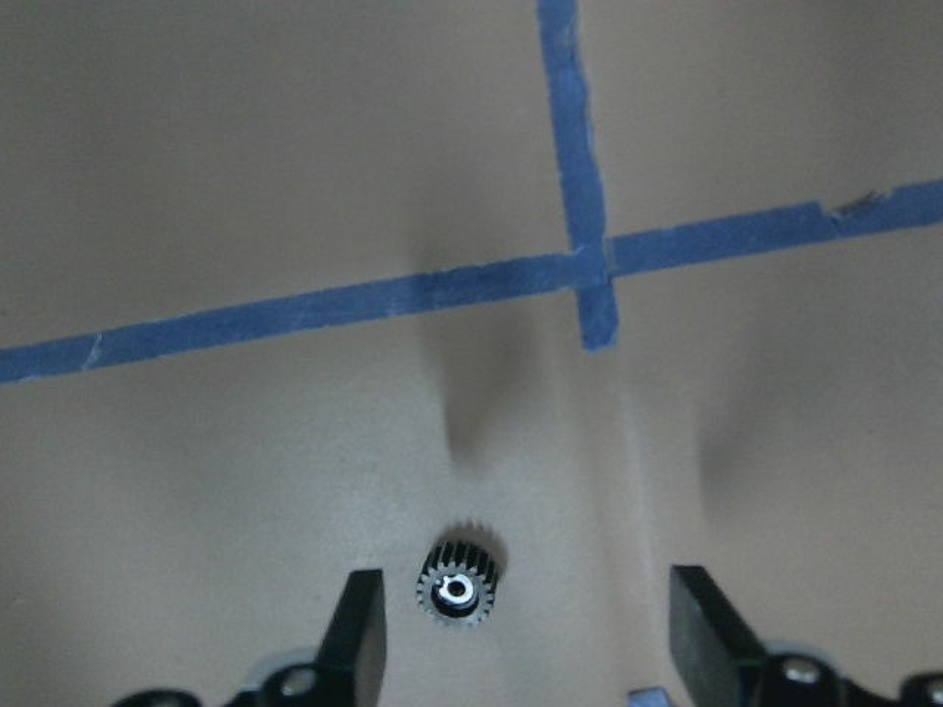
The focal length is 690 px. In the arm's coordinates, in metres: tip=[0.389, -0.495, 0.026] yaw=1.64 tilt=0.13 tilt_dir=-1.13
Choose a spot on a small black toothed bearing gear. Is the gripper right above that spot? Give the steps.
Small black toothed bearing gear: pixel (457, 585)
Going straight down, the gripper lands at: (530, 542)
Error right in the image ≈ -0.021 m
Error up in the image ≈ -0.012 m
Image right, in the arm's axes = (cos(yaw), sin(yaw)) = (cos(1.64), sin(1.64)) = (-0.069, 0.998)
Image up, in the arm's axes = (-sin(yaw), cos(yaw)) = (-0.998, -0.069)
Move = error right × image right + error up × image up = -0.021 × (-0.069, 0.998) + (-0.012) × (-0.998, -0.069) = (0.013, -0.020) m
New position = tip + move = (0.389, -0.495) + (0.013, -0.020) = (0.402, -0.515) m
Length of the move = √(0.013² + (-0.020)²) = 0.024 m
Lined up (within 0.02 m)? 0.024 ≥ 0.02, so no
